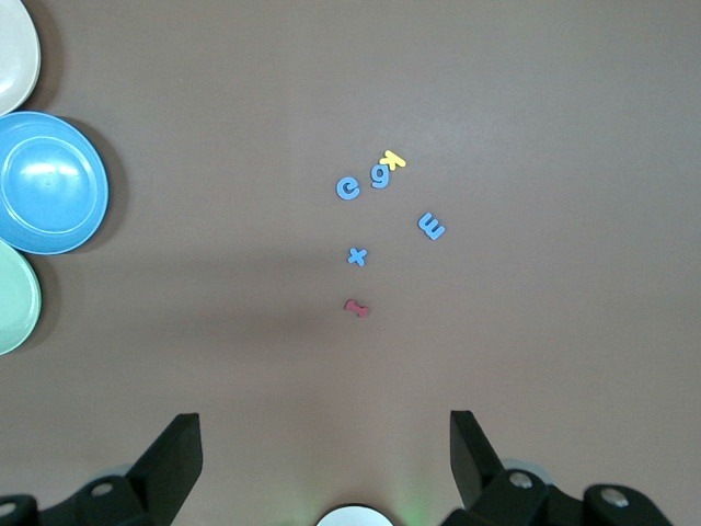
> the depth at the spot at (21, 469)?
Approx. 70.8 cm
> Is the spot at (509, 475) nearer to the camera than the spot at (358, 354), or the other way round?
The spot at (509, 475)
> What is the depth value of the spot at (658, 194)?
Approx. 60.1 cm
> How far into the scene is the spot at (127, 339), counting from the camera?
Approx. 66.0 cm
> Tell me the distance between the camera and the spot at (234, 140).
Approx. 60.0 cm
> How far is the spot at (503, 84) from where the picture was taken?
Approx. 57.8 cm
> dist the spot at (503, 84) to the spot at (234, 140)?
Approx. 38.1 cm
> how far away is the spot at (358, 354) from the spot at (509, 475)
Approx. 55.8 cm
